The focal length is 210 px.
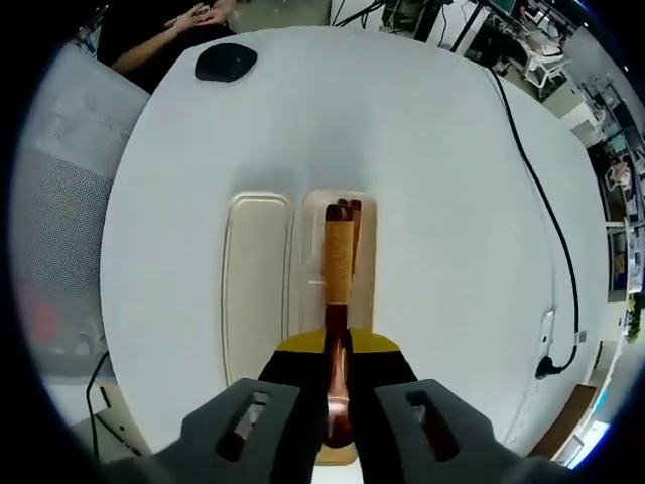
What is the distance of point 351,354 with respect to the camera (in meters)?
0.079

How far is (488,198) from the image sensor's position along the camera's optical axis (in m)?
0.183

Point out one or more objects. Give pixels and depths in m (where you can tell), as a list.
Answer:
- white table (423,151): 0.184 m
- black cable (535,182)
- brown wooden utensil (338,265): 0.127 m
- cutlery case (258,268): 0.153 m
- black mouse (225,63)

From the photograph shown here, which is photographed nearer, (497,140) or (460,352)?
(460,352)

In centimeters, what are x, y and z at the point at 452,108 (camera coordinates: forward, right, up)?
(20.2, 14.7, 15.9)

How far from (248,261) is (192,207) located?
0.076 metres

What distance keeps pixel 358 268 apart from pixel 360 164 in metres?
0.090

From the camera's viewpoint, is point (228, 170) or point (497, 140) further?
point (497, 140)

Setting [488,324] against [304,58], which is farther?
[304,58]

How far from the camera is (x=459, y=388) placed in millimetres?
146

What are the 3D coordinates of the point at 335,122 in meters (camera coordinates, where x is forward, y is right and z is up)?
(0.183, 0.001, 0.107)

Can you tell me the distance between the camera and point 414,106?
0.196m

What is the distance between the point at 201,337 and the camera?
14.1cm

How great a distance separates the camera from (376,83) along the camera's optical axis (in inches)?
7.81

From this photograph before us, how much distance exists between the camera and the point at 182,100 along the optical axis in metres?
0.181

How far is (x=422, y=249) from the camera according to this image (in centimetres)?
16.7

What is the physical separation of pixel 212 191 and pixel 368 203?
13.3 cm

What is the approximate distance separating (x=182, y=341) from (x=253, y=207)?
5.45 inches
